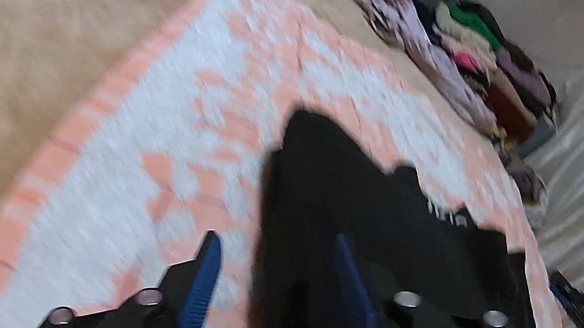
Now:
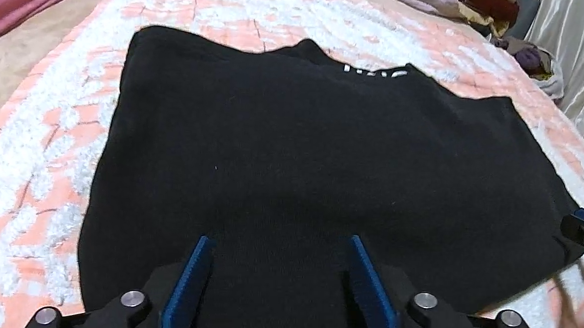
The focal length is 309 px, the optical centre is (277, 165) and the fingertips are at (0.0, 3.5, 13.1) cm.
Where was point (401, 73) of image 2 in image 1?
[462, 220]
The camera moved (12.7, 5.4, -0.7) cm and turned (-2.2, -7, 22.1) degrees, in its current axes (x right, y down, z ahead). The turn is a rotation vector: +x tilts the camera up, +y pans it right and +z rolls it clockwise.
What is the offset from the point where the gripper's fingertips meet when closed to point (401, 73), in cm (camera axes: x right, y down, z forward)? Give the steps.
Same point in image 1: (462, 220)
Lens distortion: too large to triangulate
Estimated depth ≈ 28.2 cm
Right of the camera ≈ 12.5 cm
Down from the camera ≈ -9.3 cm
Offset = (right, down, depth) - fingertips = (12.5, -9.3, 28.2) - (0.0, 3.5, 13.1) = (12.5, -12.8, 15.1) cm
Between the fingers? no
